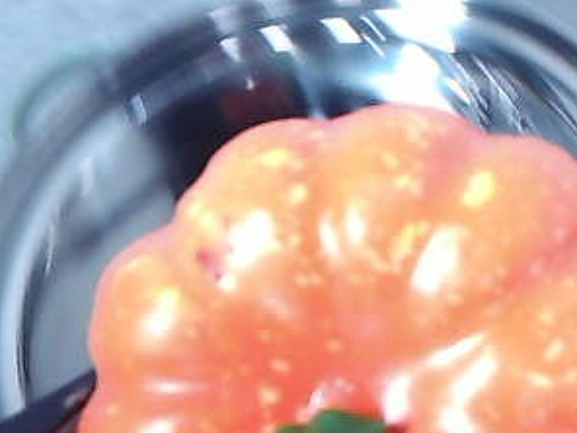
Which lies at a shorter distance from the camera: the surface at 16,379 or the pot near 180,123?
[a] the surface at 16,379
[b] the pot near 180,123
[a]
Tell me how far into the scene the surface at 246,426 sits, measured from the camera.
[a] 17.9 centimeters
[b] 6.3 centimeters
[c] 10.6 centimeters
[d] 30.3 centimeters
[c]
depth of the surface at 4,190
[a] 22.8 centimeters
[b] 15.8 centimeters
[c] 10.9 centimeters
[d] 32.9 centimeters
[d]
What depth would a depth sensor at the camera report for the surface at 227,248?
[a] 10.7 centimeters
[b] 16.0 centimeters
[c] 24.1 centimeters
[a]
